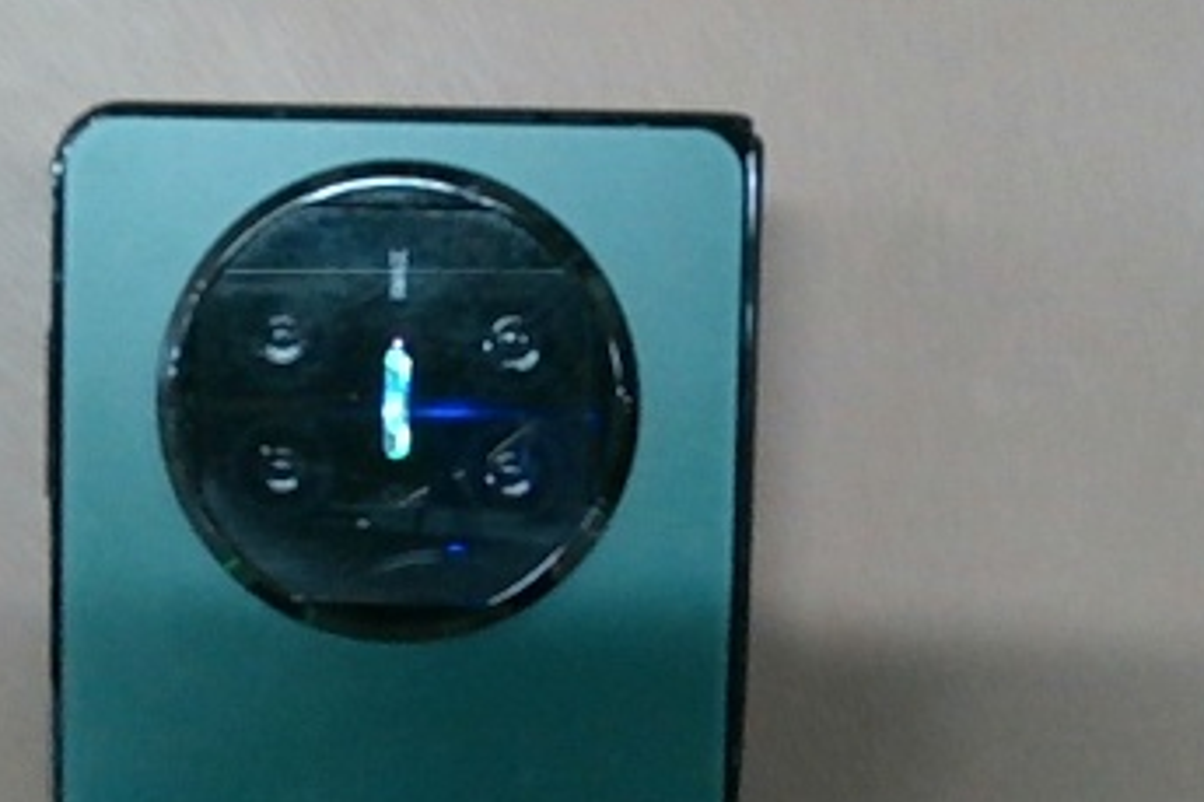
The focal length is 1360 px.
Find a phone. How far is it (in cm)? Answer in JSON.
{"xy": [404, 369], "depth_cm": 12.6}
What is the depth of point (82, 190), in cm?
12.8
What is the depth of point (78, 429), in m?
0.13
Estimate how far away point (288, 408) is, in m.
0.13
